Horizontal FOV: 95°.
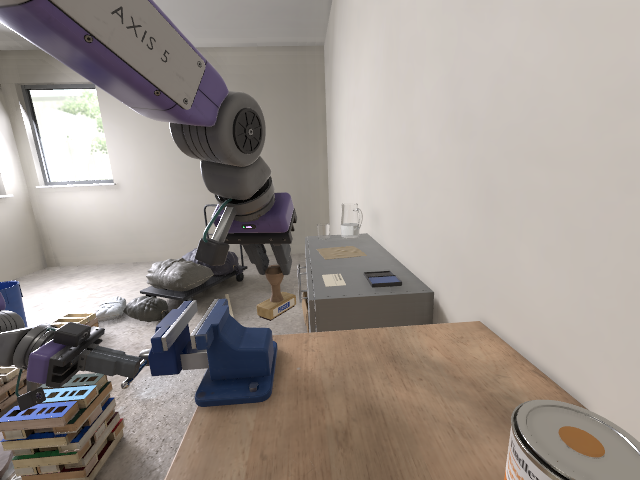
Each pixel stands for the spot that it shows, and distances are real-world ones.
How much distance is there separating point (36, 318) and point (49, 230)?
2.28m

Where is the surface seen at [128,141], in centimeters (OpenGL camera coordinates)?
(-275.7, 141.8, -420.6)

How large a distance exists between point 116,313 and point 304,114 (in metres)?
3.40

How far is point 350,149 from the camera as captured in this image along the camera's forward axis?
2.42 metres

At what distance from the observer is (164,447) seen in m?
1.40

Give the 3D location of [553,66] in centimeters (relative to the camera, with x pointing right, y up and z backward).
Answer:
(38.6, 28.7, -48.3)

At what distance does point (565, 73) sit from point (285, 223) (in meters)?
0.51

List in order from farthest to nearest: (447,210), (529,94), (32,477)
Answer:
(32,477)
(447,210)
(529,94)

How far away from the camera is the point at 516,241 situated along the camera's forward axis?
1.927 ft

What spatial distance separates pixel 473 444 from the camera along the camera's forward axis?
0.40 m

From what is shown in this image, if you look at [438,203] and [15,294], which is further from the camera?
[15,294]

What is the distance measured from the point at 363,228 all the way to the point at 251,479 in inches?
70.35

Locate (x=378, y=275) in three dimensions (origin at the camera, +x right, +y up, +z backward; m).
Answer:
(0.229, -0.139, -1.143)

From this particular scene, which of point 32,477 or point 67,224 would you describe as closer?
point 32,477

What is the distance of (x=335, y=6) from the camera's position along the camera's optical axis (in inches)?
111.80

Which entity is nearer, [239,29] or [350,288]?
[350,288]

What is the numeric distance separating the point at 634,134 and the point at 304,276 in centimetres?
339.6

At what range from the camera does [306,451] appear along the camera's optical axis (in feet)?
1.31

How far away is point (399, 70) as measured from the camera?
1.19 meters

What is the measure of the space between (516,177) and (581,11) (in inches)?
10.21

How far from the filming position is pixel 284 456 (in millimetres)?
394

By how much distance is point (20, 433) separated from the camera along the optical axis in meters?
1.15

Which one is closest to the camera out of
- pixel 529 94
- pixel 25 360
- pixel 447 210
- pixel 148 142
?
pixel 25 360
